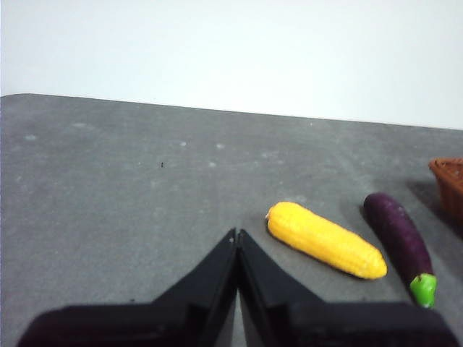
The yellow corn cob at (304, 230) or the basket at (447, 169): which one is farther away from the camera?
The basket is further.
